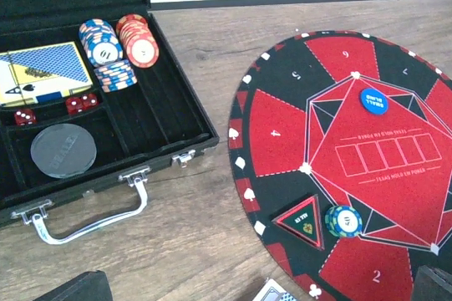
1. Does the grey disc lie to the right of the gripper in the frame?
no
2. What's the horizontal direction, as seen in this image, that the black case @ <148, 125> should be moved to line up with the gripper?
right
